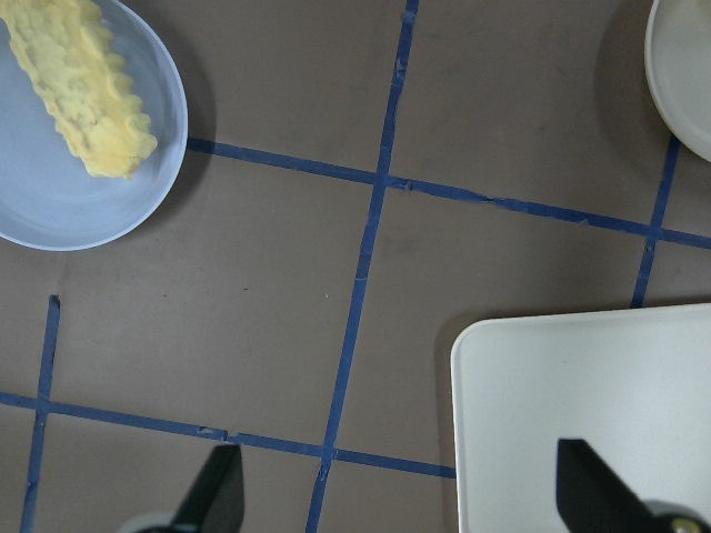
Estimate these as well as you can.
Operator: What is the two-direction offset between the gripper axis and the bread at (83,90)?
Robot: Left: 20.5 cm / up: 15.8 cm.
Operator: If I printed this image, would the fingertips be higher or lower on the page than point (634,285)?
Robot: Lower.
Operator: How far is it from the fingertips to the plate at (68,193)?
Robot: 37.2 cm.
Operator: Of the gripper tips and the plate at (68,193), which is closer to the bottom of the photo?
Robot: The gripper tips.
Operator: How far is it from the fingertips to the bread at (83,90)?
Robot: 33.9 cm.
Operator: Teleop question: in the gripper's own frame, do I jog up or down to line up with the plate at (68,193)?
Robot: Up.
